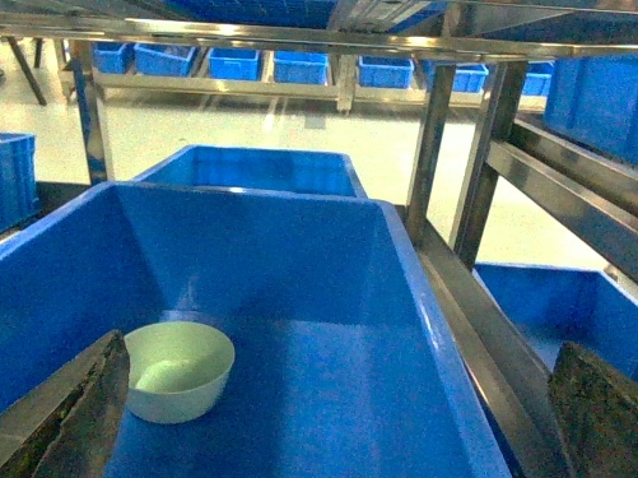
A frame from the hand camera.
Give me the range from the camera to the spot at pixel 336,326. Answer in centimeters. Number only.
65.2

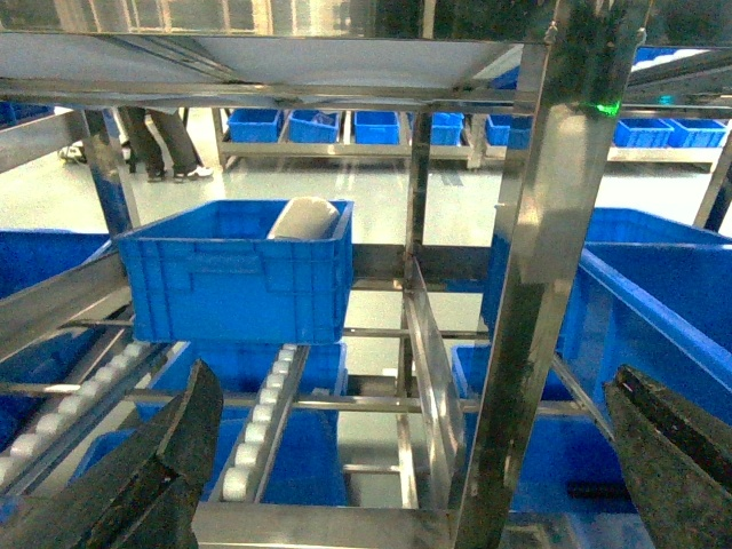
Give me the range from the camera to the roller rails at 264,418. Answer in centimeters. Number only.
54.1

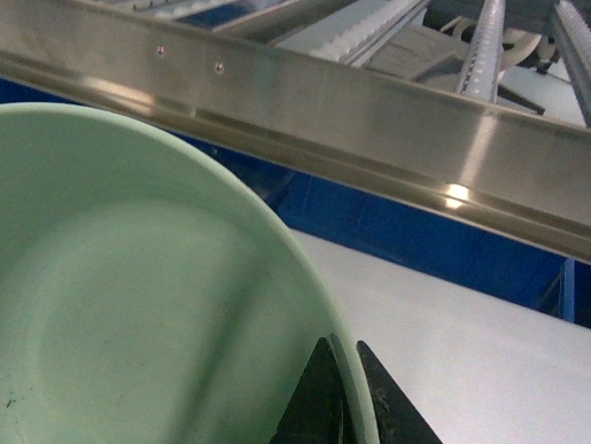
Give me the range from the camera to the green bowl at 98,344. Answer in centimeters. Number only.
12.2

